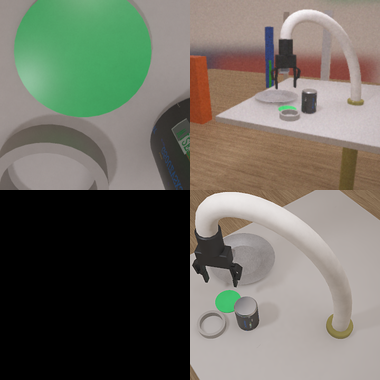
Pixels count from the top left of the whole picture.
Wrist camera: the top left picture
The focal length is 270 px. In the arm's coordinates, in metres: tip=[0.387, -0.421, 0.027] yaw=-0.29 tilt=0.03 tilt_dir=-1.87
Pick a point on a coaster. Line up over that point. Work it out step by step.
Coaster: pixel (82, 54)
Where the gripper would land: (71, 51)
Gap right in the picture ≈ 0.007 m
Gap up in the picture ≈ -0.002 m
Picture right, in the arm's axes = (cos(yaw), sin(yaw)) = (cos(-0.29), sin(-0.29)) = (0.958, -0.286)
Picture up, in the arm's axes = (-sin(yaw), cos(yaw)) = (0.286, 0.958)
Move = gap right × picture right + gap up × picture up = 0.007 × (0.958, -0.286) + (-0.002) × (0.286, 0.958) = (0.006, -0.004) m
Target = tip + move = (0.387, -0.421) + (0.006, -0.004) = (0.393, -0.425) m
Distance to move = √(0.006² + (-0.004)²) = 0.007 m
Already lined up (within 0.02 m)? 0.007 < 0.02, so yes
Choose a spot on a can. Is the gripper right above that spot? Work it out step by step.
Can: pixel (186, 135)
Where the gripper would land: (71, 51)
Gap right in the picture ≈ 0.071 m
Gap up in the picture ≈ -0.042 m
Picture right, in the arm's axes = (cos(yaw), sin(yaw)) = (cos(-0.29), sin(-0.29)) = (0.958, -0.286)
Picture up, in the arm's axes = (-sin(yaw), cos(yaw)) = (0.286, 0.958)
Move = gap right × picture right + gap up × picture up = 0.071 × (0.958, -0.286) + (-0.042) × (0.286, 0.958) = (0.056, -0.061) m
Target = tip + move = (0.387, -0.421) + (0.056, -0.061) = (0.443, -0.482) m
Distance to move = √(0.056² + (-0.061)²) = 0.083 m
Lined up (within 0.02 m)? 0.083 ≥ 0.02, so no
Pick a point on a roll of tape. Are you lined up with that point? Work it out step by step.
Roll of tape: pixel (52, 144)
Where the gripper would land: (71, 51)
Gap right in the picture ≈ -0.014 m
Gap up in the picture ≈ -0.062 m
Picture right, in the arm's axes = (cos(yaw), sin(yaw)) = (cos(-0.29), sin(-0.29)) = (0.958, -0.286)
Picture up, in the arm's axes = (-sin(yaw), cos(yaw)) = (0.286, 0.958)
Move = gap right × picture right + gap up × picture up = -0.014 × (0.958, -0.286) + (-0.062) × (0.286, 0.958) = (-0.031, -0.055) m
Target = tip + move = (0.387, -0.421) + (-0.031, -0.055) = (0.356, -0.476) m
Distance to move = √((-0.031)² + (-0.055)²) = 0.063 m
Lined up (within 0.02 m)? 0.063 ≥ 0.02, so no
